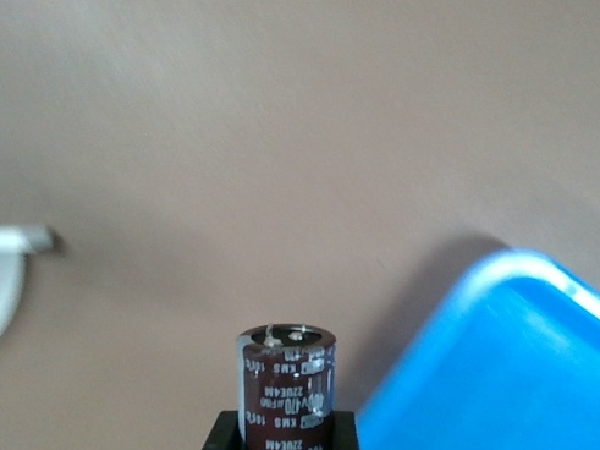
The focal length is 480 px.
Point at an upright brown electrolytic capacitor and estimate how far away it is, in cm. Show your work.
Pixel: (285, 389)
Edge pixels: (238, 412), (332, 412)
Apparent size = 332 − 238 = 94 px
True size ≈ 2.8 cm
Distance from the camera = focal length × true size ÷ apparent size = 480 × 2.8 ÷ 94 = 14.3 cm
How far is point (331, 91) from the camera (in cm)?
25.7
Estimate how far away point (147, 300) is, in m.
0.277
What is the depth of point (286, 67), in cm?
25.4
